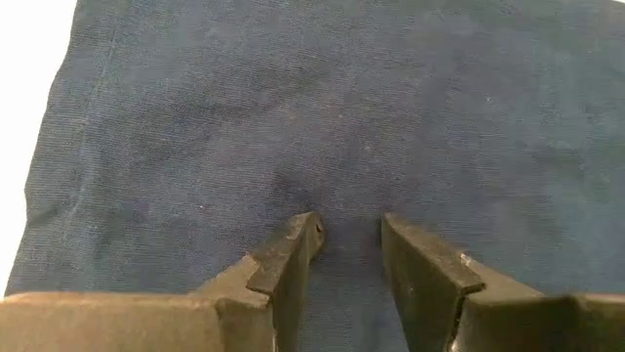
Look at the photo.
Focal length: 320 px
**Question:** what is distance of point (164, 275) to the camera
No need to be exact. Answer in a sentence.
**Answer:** The depth at point (164, 275) is 111 mm.

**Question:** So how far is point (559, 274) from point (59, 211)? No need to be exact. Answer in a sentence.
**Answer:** distance from point (559, 274) to point (59, 211) is roughly 185 mm

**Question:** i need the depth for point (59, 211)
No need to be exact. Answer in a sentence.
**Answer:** From the viewpoint of this photo, point (59, 211) is 110 mm away.

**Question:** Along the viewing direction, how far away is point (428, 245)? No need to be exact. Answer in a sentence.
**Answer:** The camera's distance to point (428, 245) comes out to 80 mm.

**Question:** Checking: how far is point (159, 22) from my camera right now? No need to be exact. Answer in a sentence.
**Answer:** The distance from the camera to point (159, 22) is 119 mm.

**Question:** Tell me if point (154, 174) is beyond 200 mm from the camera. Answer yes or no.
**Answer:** No

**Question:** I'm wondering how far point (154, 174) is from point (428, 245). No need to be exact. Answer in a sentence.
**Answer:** Point (428, 245) and point (154, 174) are 95 mm apart.

